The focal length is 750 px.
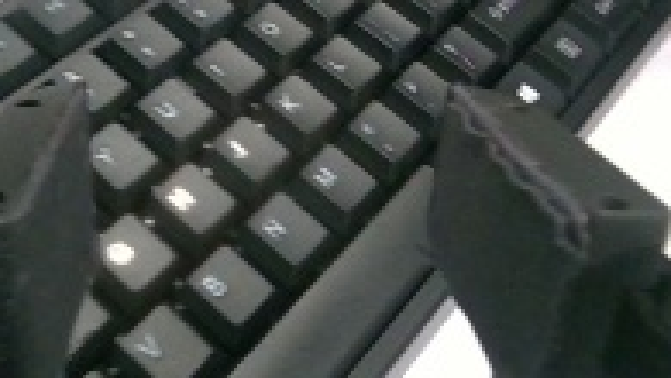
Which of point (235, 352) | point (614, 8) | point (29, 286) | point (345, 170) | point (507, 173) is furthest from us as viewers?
point (614, 8)

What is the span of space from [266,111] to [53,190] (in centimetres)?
9.5

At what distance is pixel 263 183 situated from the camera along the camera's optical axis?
0.167 meters

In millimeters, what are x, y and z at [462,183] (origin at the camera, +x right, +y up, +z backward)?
(17, 1, -110)

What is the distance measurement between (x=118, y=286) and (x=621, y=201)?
0.095m

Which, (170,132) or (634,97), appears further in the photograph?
(634,97)

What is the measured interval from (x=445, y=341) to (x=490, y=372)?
0.040 feet

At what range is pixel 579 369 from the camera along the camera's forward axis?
91 millimetres

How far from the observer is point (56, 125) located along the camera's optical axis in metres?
0.095

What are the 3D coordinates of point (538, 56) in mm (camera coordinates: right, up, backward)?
(53, 36, -214)

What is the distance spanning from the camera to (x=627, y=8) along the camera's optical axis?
0.234 metres

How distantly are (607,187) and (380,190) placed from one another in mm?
90

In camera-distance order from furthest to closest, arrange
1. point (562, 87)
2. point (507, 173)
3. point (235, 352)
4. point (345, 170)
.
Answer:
point (562, 87)
point (345, 170)
point (235, 352)
point (507, 173)

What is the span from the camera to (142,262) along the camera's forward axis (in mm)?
148

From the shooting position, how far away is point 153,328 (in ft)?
0.467

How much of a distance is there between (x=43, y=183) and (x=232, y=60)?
0.341 ft

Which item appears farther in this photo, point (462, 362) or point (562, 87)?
point (562, 87)

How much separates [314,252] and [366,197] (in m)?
0.020

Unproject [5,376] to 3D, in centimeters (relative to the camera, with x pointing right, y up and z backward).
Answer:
(-3.7, -2.1, -7.9)

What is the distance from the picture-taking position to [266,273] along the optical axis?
0.160m

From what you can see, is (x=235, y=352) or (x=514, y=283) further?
(x=235, y=352)

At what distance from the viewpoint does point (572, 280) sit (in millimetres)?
86

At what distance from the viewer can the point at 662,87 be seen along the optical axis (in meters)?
0.251
